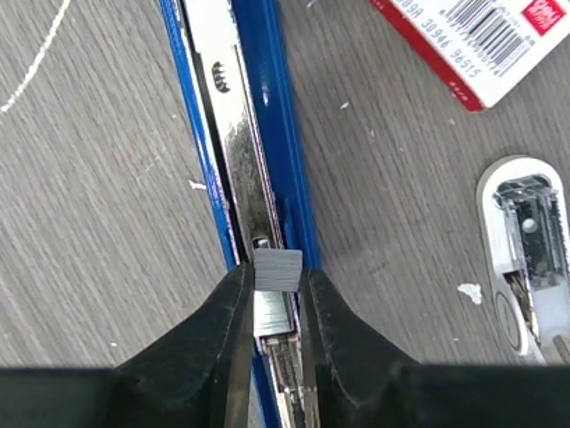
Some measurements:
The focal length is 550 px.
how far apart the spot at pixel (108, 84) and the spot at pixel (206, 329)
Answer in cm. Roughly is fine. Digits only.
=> 12
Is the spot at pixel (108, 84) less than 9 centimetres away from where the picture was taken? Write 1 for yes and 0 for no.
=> 0
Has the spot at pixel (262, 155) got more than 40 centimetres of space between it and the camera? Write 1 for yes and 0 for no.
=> 0
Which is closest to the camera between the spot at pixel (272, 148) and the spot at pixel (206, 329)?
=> spot at pixel (206, 329)
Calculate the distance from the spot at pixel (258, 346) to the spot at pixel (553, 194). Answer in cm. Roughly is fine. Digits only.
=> 11
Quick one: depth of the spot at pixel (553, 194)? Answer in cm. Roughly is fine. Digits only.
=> 18
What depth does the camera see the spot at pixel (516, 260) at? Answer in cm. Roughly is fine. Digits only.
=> 19
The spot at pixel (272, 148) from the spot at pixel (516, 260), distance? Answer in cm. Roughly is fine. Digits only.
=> 9
